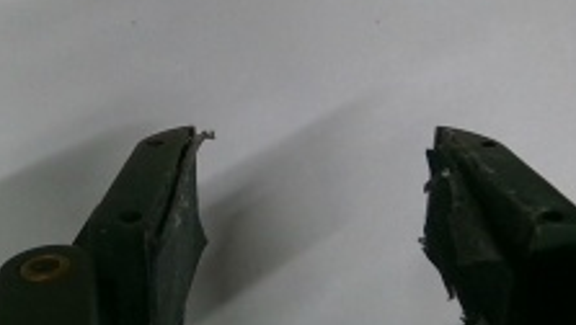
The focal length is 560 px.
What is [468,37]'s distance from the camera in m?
0.164

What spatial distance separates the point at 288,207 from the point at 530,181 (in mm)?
65

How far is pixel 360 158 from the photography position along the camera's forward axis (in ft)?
0.477

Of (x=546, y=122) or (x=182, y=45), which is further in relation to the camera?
(x=546, y=122)

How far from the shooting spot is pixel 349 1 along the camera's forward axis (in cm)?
15.5

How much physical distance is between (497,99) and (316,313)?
0.266 feet

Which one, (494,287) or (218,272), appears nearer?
(494,287)

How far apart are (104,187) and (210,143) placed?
0.087ft

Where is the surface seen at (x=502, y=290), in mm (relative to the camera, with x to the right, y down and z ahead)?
(28, 17, 76)

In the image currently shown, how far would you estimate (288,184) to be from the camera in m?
0.138

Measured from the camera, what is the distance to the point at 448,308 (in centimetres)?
14.4

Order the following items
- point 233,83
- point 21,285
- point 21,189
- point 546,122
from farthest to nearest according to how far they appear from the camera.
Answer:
1. point 546,122
2. point 233,83
3. point 21,189
4. point 21,285

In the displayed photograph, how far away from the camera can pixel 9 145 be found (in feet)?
0.394

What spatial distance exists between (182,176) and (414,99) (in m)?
0.085

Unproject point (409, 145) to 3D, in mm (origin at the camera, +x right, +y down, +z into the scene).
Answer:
(32, -5, 150)

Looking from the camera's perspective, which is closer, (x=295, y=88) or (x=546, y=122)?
(x=295, y=88)

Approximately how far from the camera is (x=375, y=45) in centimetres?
15.4

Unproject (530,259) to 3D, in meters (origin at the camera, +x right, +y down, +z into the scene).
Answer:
(0.031, 0.012, 0.072)

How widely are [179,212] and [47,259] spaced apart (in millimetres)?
22

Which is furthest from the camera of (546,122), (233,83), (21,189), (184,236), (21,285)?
(546,122)

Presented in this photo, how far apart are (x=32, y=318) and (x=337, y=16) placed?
115 mm

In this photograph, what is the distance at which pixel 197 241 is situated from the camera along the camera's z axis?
120mm

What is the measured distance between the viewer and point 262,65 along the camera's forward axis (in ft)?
0.468
